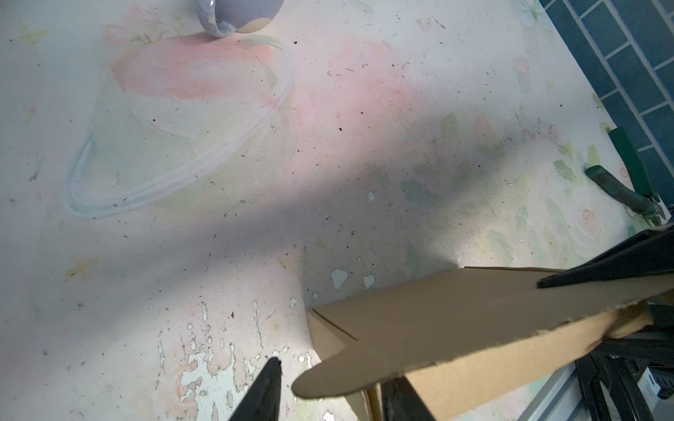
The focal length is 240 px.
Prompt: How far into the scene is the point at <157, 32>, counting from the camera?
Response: Close to 26.1 centimeters.

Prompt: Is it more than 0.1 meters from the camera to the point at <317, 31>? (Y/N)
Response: Y

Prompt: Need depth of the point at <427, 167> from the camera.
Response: About 32.2 centimeters.

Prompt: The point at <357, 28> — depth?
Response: About 33.7 centimeters.

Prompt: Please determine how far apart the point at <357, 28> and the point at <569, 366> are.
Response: 52.7 centimeters or so.

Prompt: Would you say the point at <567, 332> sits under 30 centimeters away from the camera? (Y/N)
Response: Y

